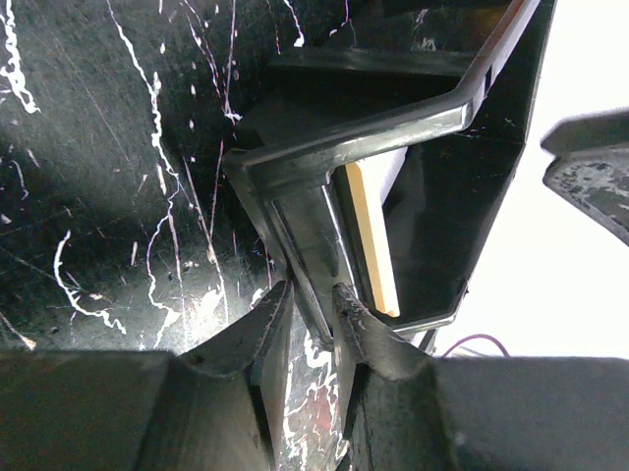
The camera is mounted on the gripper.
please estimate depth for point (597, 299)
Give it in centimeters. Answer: 58.1
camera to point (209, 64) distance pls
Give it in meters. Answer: 0.122
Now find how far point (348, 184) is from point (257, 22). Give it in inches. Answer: 2.7
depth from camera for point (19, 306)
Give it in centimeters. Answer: 9.5
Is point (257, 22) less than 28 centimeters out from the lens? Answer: Yes
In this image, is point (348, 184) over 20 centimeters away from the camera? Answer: No
